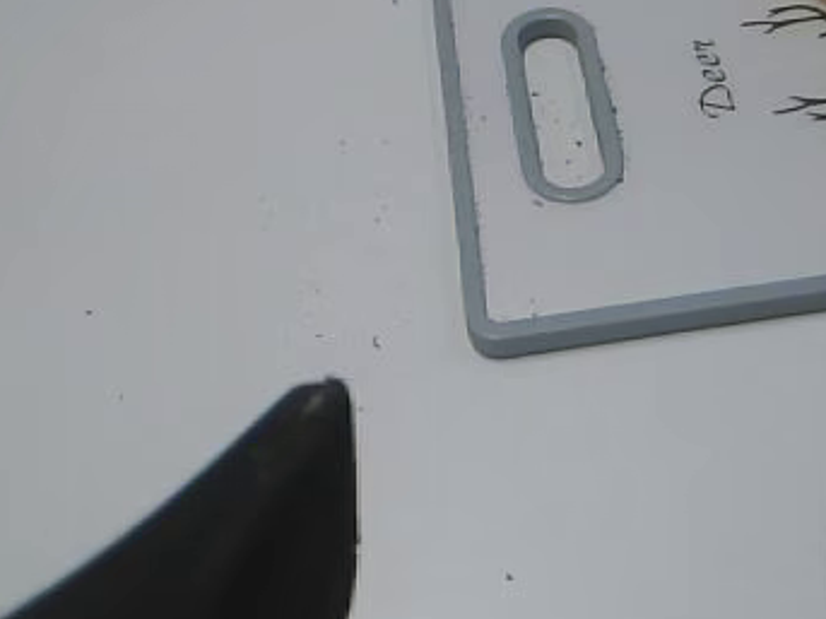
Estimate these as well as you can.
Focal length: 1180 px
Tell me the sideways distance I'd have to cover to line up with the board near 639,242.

20 millimeters right

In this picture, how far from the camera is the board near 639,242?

about 440 millimeters

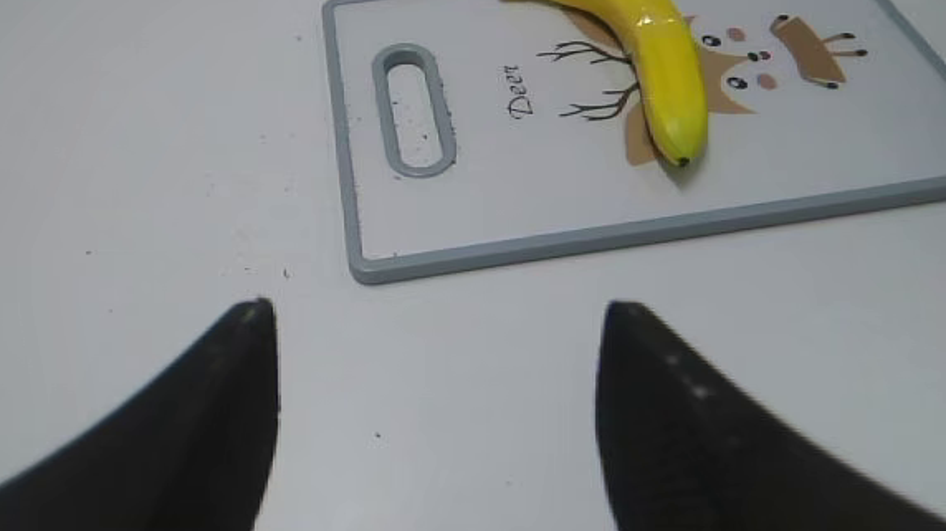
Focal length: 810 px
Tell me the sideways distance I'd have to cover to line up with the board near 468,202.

21 millimeters right

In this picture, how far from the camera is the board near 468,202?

about 440 millimeters

